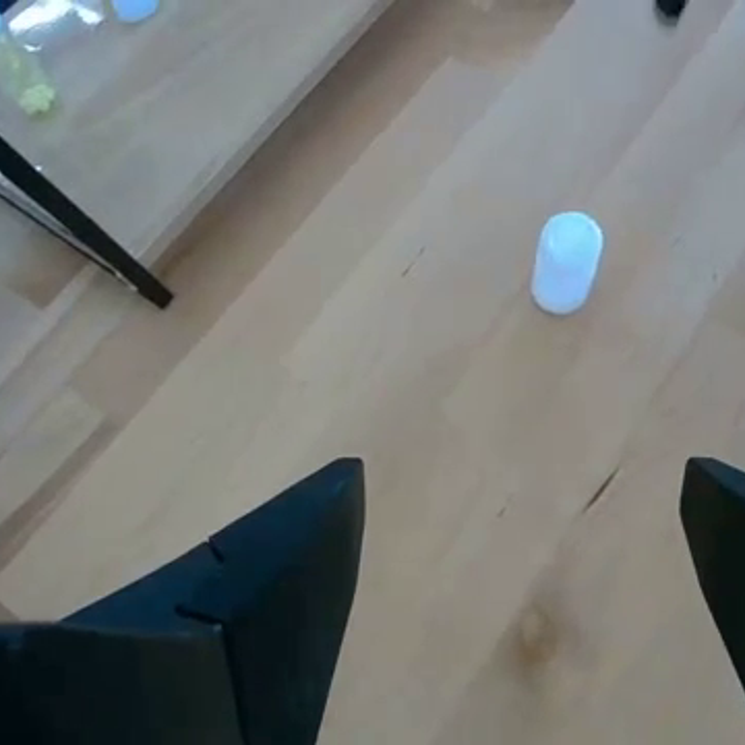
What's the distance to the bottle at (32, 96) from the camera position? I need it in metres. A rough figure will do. 0.39
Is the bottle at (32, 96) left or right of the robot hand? left
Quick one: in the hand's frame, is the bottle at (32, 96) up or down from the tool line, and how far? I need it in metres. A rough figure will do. up 0.08
